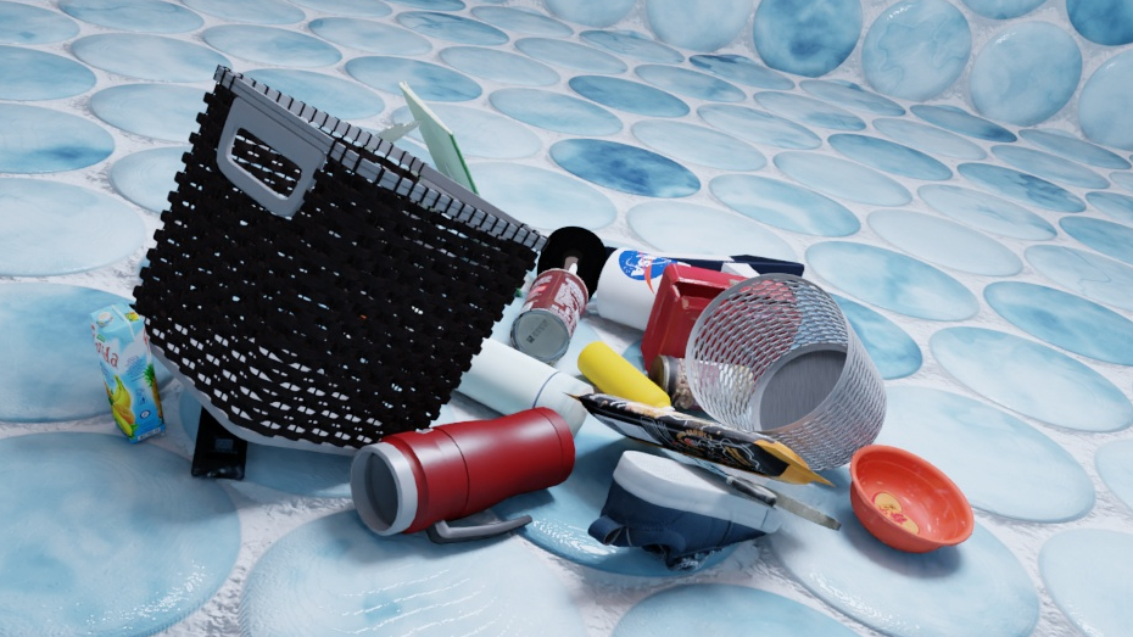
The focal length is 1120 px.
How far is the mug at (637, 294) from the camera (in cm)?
138.2
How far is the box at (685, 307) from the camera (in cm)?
128.7
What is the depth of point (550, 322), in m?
1.26
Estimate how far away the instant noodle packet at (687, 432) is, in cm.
105.0
